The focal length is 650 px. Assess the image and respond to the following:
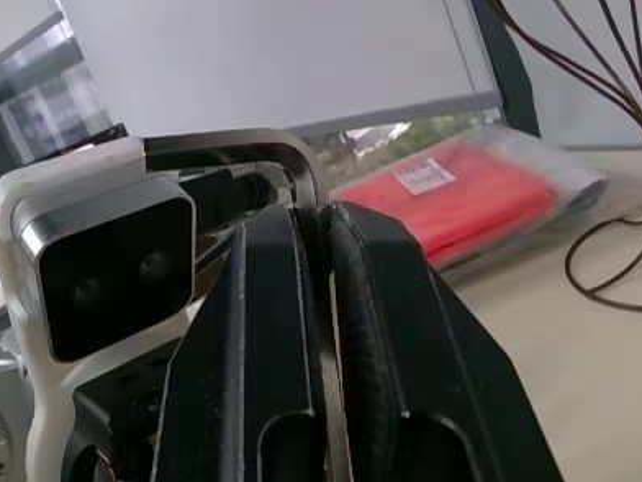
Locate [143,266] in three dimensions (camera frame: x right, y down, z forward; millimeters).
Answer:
(-43, 6, 157)

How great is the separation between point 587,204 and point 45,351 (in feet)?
1.527

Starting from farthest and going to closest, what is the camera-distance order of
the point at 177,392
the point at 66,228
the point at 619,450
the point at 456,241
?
the point at 456,241 > the point at 619,450 > the point at 66,228 > the point at 177,392

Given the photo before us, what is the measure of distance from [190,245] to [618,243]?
416mm

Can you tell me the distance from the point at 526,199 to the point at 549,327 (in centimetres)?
11.1

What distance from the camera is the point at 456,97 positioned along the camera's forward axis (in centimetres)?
109.4

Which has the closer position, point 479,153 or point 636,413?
point 636,413

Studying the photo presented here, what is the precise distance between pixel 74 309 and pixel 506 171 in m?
0.463

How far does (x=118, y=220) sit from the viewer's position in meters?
0.146

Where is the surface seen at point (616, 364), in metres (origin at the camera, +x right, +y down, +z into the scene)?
(0.163, 0.068, 0.388)

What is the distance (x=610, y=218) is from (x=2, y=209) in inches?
19.36

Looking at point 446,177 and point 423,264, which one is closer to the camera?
point 423,264

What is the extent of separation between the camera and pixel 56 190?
14.6 cm

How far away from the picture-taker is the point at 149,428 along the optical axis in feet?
0.517

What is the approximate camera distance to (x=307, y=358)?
0.217 ft

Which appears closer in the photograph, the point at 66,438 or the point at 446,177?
the point at 66,438

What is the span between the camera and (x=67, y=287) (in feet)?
0.478

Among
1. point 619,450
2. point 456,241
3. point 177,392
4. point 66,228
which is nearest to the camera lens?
point 177,392

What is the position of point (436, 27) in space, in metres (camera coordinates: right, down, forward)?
(0.186, -0.346, 1.048)

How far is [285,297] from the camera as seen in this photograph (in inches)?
2.83

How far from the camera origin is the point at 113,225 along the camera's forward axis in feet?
0.478

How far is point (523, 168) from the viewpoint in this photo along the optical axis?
55.5cm

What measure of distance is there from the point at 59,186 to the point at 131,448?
0.212 ft
